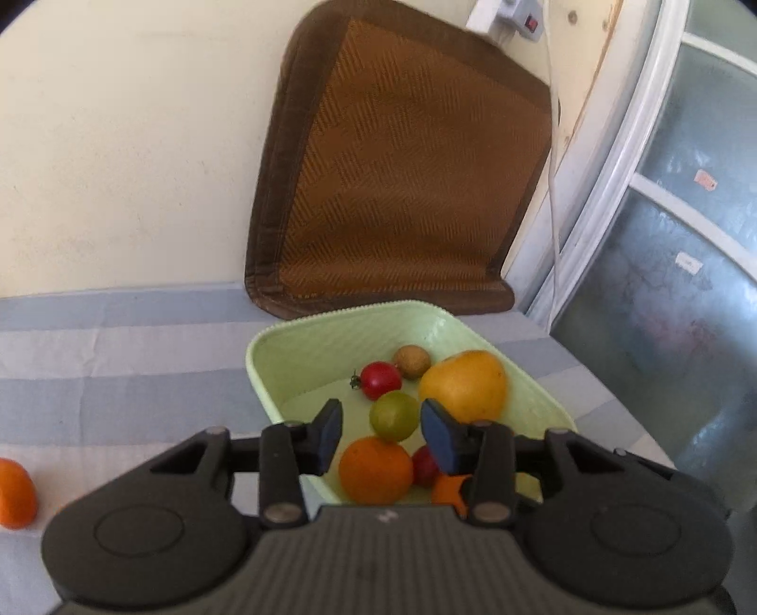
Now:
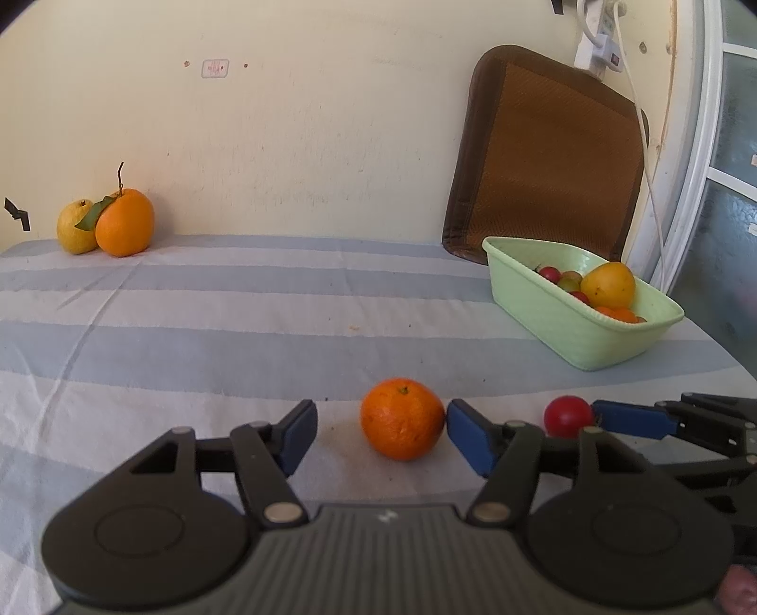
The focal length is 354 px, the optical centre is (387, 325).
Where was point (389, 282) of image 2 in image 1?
[133, 405]
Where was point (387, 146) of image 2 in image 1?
[159, 160]
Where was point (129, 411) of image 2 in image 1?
out of view
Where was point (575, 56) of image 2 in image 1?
[470, 15]
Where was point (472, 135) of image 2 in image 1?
[281, 132]
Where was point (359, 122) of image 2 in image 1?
[121, 131]
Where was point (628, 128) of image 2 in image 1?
[531, 116]
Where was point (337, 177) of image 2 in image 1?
[100, 213]
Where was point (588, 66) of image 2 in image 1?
[487, 29]
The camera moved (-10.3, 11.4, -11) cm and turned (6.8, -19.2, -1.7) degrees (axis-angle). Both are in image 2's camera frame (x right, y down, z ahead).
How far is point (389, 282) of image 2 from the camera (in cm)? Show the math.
In image 1: (133, 405)
Lens distortion: too large to triangulate
Depth by eye: about 33.2 cm
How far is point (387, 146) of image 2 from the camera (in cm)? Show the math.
In image 1: (159, 160)
Lens distortion: too large to triangulate
Depth by eye: about 41.0 cm
